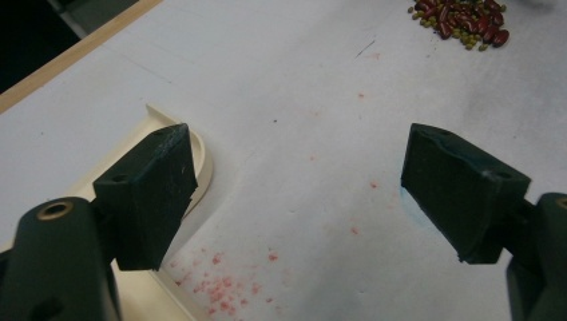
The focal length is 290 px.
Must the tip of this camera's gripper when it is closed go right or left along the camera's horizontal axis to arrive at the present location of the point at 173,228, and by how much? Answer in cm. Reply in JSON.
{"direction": "left", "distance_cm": 3.9}

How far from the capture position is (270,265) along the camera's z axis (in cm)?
15.5

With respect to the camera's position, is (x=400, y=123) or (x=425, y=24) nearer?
(x=400, y=123)

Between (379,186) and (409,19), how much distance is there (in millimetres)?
162

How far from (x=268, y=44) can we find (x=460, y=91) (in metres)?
0.164

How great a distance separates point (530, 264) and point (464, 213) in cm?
1.8

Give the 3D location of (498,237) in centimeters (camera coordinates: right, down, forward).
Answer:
(5.5, 2.0, 7.3)

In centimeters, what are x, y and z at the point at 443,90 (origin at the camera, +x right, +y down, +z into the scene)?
(10.7, -4.7, 19.3)

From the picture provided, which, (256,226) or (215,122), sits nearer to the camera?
(256,226)

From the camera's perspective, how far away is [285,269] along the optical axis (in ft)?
0.501

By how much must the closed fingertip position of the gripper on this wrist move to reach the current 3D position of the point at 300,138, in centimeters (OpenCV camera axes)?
(0.6, -1.1, 9.1)

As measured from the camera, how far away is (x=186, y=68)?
27.6 centimetres

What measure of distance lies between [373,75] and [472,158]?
0.151m

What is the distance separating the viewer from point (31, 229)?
0.214 feet

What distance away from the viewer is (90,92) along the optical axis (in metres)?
0.292

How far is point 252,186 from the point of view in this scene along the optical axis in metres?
0.186

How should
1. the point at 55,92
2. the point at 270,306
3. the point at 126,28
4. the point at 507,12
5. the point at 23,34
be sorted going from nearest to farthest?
the point at 270,306, the point at 507,12, the point at 55,92, the point at 126,28, the point at 23,34

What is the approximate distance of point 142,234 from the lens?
7.6 cm

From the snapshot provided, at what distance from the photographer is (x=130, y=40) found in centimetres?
33.3

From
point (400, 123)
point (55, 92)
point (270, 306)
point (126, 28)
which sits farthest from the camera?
point (126, 28)

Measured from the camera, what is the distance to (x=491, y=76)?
0.190 meters

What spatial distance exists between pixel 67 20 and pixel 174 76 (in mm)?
1483

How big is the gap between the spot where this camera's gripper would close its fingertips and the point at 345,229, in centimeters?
7.1

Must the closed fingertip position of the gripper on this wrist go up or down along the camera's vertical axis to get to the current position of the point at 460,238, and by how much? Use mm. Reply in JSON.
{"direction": "down", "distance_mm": 26}

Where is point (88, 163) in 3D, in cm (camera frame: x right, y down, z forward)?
(-15.8, 0.2, 23.3)

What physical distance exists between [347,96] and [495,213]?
151 mm

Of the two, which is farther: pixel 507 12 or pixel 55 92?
pixel 55 92
